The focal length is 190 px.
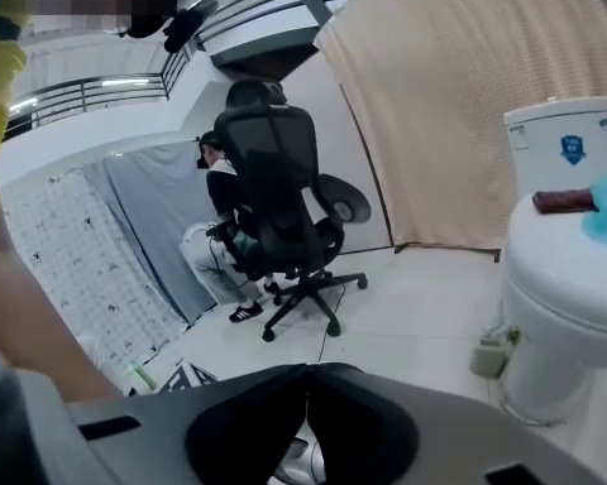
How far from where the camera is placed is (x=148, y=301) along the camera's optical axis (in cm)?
131.5

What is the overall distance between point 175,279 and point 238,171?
139.3 centimetres

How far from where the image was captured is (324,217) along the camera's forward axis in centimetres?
80.6

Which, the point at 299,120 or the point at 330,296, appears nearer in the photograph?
the point at 299,120

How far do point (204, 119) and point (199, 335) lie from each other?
2.902 m

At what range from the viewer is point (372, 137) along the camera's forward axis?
3.849 feet

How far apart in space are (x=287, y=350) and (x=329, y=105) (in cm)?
169.9

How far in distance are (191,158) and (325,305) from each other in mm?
2066

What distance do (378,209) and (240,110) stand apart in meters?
1.142

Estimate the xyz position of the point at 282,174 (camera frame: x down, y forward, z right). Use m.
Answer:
(-0.256, 0.713, -0.078)

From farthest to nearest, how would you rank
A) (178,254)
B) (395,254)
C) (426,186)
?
(178,254) → (395,254) → (426,186)

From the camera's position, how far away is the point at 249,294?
1.290 meters

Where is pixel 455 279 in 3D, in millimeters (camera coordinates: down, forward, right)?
(160, 770, 746)

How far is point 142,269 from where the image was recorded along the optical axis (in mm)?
1334

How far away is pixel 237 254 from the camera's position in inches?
34.29

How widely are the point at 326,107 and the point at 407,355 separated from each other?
1.686m

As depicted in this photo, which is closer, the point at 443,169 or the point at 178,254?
the point at 443,169

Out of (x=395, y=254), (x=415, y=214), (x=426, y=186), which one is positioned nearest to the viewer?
(x=426, y=186)

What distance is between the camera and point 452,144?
80.4cm

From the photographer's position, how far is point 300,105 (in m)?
1.495

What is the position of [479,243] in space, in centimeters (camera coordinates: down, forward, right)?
(-3.1, 85.7, 99.9)

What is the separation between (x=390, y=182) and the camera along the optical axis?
3.977ft
